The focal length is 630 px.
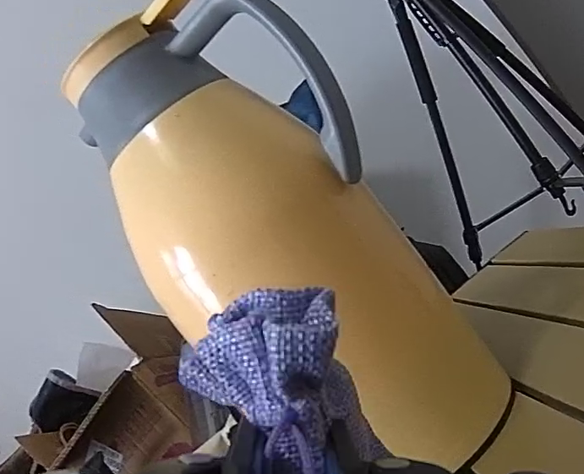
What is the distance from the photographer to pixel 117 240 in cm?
120.7

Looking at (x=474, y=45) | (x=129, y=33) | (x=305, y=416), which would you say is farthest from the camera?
(x=474, y=45)

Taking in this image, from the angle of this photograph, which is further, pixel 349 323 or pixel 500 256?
pixel 500 256

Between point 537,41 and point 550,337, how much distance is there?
2574 mm

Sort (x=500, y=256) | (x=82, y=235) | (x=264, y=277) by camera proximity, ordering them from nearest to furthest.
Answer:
1. (x=264, y=277)
2. (x=500, y=256)
3. (x=82, y=235)

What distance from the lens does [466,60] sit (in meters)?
0.993

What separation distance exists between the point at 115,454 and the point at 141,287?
465 millimetres

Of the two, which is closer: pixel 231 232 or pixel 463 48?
pixel 231 232

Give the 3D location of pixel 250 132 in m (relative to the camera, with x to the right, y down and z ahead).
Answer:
(-0.022, -0.056, 0.330)

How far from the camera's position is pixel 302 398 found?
122mm

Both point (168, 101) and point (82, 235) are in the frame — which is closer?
point (168, 101)

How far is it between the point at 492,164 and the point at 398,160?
19.5 centimetres

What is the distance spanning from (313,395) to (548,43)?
282.5cm

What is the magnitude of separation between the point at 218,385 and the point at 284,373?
0.021 metres

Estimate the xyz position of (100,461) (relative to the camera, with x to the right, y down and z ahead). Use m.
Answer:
(-0.235, 0.272, 0.709)

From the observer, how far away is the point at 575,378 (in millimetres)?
314

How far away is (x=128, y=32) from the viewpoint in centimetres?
34.2

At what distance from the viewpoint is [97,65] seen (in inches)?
13.54

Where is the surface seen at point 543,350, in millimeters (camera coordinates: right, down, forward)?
(160, 70, 372)

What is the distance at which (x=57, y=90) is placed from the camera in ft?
3.992

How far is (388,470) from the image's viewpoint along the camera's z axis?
0.313ft

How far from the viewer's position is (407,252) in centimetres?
34.8

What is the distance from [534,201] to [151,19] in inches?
38.10
